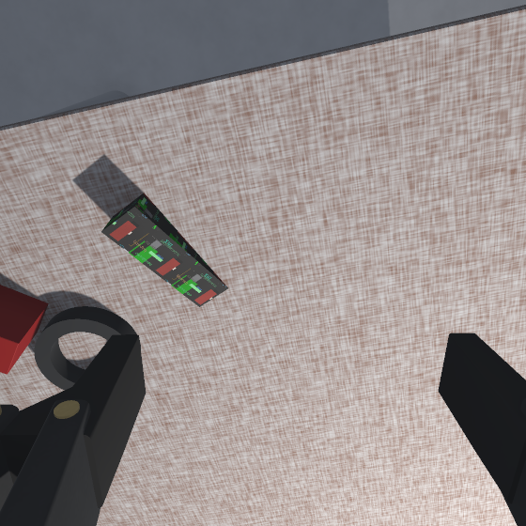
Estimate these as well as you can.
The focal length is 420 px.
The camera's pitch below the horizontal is 62°.
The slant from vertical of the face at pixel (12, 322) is 0°.
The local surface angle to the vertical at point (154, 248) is 74°.
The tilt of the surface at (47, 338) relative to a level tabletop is 0°.
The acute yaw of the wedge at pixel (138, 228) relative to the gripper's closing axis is 54°.
